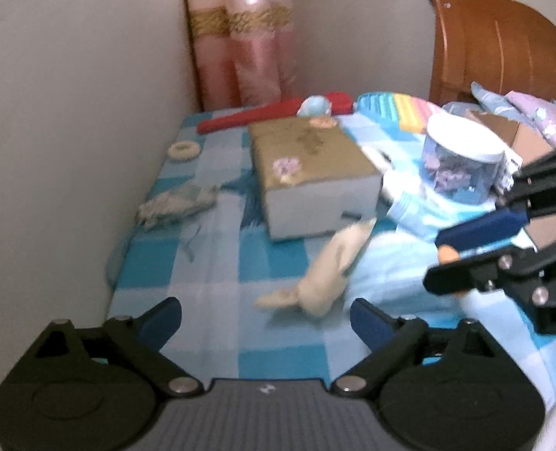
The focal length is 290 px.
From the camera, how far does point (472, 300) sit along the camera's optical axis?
0.582 feet

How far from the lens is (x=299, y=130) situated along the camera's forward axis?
0.864ft

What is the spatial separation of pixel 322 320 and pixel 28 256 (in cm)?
18.6

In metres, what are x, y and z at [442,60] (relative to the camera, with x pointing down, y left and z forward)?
(-0.665, -0.665, 0.864)

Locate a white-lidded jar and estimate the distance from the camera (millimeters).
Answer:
(462,160), 242 millimeters

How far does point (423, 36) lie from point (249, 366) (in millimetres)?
1360

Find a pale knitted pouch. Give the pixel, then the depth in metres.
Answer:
[177, 204], 0.252 metres

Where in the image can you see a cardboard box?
(519, 134)

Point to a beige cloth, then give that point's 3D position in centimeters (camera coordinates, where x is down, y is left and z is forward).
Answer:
(324, 279), at (3.4, -2.9, 17.5)

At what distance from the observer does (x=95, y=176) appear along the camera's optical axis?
192mm

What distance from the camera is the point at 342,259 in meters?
0.187

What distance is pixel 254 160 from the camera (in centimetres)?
27.4

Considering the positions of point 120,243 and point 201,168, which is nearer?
point 120,243

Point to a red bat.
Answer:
[267,115]

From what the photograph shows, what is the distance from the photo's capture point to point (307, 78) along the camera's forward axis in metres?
1.057

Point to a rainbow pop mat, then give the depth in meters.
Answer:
[397,111], 0.458 meters

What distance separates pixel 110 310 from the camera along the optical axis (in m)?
0.188

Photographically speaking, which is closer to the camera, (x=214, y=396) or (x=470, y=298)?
(x=214, y=396)

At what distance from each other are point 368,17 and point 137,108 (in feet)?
3.535

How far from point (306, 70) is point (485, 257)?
1.138m

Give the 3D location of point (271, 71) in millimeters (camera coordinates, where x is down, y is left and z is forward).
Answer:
(-316, 11, 523)

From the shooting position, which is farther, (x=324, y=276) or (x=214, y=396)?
(x=324, y=276)

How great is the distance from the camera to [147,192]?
0.304m
